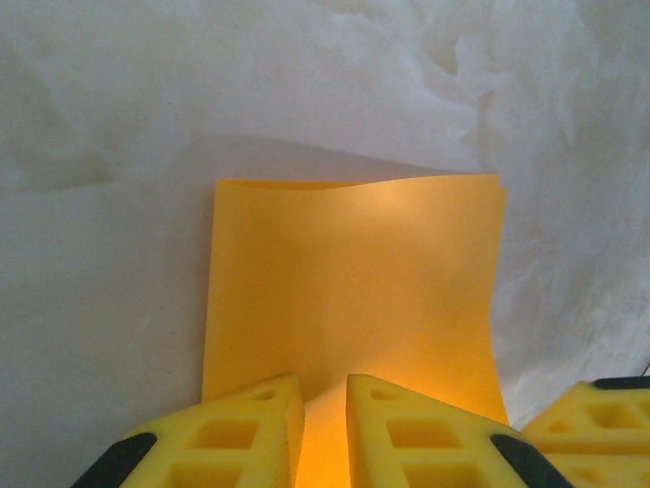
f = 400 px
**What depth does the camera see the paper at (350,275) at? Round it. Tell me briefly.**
Maybe 10 centimetres.

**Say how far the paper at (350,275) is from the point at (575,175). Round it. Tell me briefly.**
About 11 centimetres.

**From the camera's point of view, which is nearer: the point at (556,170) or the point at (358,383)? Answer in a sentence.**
The point at (358,383) sits closer.

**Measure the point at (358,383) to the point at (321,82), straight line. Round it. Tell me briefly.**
About 6 centimetres, straight-line.

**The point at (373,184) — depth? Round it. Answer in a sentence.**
The camera is 9 centimetres from the point at (373,184).

